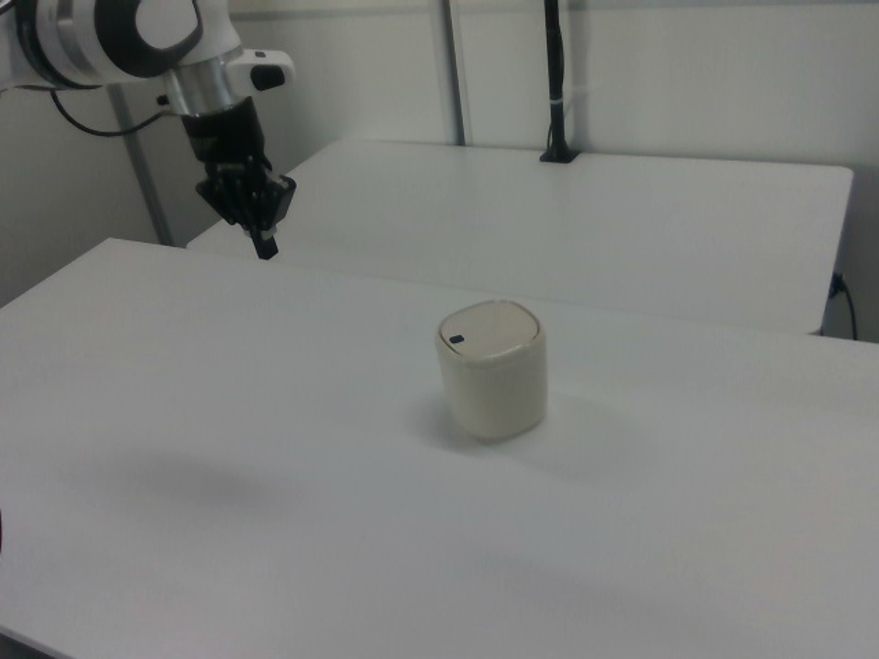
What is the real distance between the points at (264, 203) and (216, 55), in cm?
16.9
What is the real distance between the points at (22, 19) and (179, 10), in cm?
13.5
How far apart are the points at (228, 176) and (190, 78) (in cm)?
12.1
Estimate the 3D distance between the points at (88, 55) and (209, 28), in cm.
12.6
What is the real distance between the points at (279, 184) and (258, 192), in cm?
3.1
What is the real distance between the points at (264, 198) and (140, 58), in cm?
22.8
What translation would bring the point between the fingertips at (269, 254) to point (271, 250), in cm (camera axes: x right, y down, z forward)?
0.5, -0.3, -1.7
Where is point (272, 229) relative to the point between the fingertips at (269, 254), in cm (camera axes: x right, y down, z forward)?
0.7, -2.6, -2.1
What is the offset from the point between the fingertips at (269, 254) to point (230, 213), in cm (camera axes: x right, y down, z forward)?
-3.9, -4.4, -2.5
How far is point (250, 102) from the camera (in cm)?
86.8
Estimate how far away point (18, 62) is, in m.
0.744
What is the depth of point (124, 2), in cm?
69.6
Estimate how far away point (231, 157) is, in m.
0.855
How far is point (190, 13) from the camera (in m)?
0.750
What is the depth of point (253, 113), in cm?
86.2
